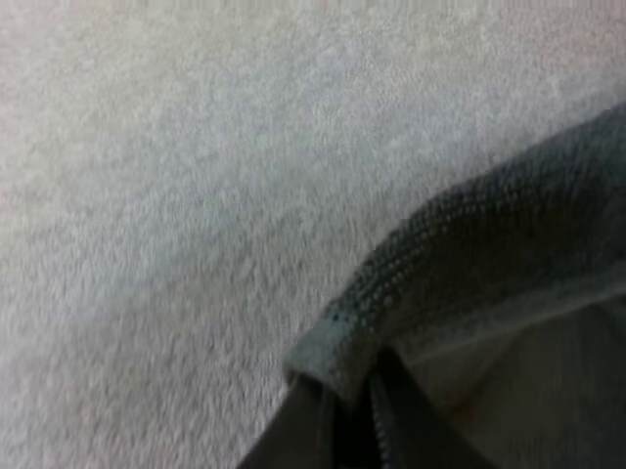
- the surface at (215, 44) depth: 333 millimetres
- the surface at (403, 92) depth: 309 millimetres
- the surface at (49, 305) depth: 316 millimetres
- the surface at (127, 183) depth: 324 millimetres
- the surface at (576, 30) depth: 301 millimetres
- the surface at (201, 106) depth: 327 millimetres
